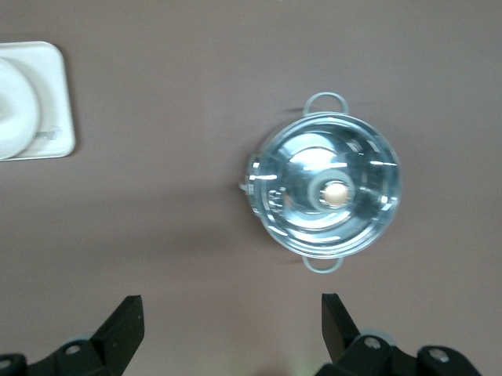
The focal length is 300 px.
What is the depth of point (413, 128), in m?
0.61
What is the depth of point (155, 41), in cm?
58.5
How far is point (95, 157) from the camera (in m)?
0.62
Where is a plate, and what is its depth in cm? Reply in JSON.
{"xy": [20, 109], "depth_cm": 59.6}
